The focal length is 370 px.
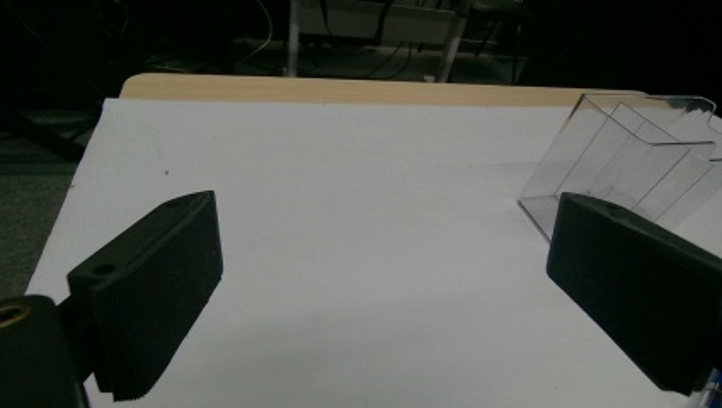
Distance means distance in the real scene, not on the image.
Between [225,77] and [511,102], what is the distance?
369 mm

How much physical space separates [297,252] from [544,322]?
16.6 centimetres

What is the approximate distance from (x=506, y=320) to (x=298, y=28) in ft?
4.94

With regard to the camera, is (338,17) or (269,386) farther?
(338,17)

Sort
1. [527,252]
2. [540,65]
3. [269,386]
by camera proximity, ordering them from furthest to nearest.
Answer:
[540,65] > [527,252] > [269,386]

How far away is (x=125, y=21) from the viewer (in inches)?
57.55

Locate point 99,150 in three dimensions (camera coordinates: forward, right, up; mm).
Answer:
(280, -200, 41)

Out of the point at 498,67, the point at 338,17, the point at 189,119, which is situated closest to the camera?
the point at 189,119

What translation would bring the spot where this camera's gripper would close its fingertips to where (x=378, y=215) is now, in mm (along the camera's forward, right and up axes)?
(170, 3, -6)

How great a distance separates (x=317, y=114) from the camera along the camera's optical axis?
368 millimetres

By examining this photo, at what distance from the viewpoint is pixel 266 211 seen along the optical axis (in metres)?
0.27

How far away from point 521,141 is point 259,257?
0.30 m

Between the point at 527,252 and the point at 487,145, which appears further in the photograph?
the point at 487,145

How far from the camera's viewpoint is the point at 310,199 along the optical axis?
282 mm

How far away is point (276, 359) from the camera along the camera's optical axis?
0.19 m

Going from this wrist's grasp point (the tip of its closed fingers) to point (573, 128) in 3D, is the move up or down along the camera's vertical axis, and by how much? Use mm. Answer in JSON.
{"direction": "up", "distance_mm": 56}

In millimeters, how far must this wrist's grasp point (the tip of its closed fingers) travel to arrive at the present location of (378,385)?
122

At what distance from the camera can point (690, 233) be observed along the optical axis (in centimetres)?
33.1

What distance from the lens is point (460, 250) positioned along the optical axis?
0.886ft

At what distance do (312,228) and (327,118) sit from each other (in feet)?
0.48

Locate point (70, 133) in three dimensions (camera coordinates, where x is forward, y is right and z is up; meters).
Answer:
(1.142, -0.906, 0.221)

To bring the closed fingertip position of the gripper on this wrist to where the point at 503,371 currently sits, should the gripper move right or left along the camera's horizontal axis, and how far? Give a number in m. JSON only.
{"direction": "right", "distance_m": 0.070}

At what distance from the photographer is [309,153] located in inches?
12.62

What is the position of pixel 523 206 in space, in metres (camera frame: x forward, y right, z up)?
(0.320, 0.141, -0.002)

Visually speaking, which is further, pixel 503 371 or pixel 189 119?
pixel 189 119

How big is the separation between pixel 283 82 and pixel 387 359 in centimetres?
34.4

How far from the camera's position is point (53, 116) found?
116.3 centimetres
